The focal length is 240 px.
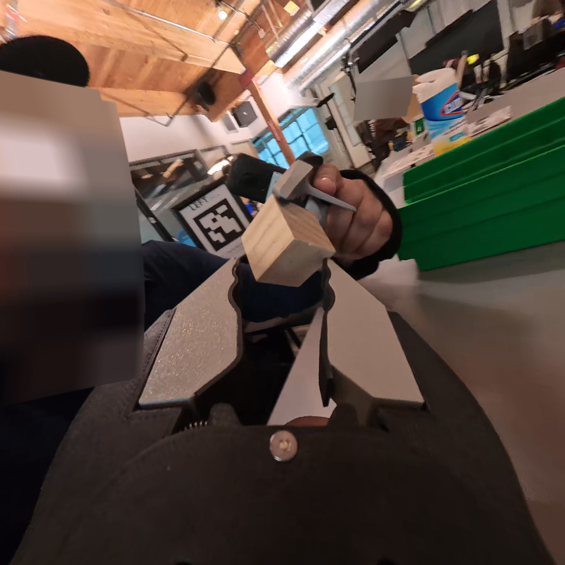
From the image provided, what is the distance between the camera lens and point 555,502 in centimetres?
11.9

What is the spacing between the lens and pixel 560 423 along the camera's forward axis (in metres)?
0.141

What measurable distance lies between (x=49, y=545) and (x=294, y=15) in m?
5.041

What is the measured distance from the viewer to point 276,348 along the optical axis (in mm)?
649

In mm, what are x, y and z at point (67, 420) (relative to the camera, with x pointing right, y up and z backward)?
(-241, -154, -266)

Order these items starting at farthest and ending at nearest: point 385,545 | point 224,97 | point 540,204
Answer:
point 224,97 → point 540,204 → point 385,545

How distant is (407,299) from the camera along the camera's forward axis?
0.994 ft

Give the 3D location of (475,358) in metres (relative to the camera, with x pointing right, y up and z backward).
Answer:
(0.162, -0.064, -0.198)

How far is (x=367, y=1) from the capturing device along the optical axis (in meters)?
4.195

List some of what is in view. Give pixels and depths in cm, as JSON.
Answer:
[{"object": "green bin", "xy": [489, 198], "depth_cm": 25.0}]

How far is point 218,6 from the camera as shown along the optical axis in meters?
3.168

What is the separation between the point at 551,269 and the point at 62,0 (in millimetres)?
3946

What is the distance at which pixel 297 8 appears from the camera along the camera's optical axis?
3672 millimetres

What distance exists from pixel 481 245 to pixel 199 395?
348 millimetres

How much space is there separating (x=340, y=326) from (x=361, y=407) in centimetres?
2.8

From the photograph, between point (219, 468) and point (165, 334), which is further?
point (165, 334)

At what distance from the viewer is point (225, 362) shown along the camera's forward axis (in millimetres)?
72

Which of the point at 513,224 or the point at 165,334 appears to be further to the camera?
the point at 513,224
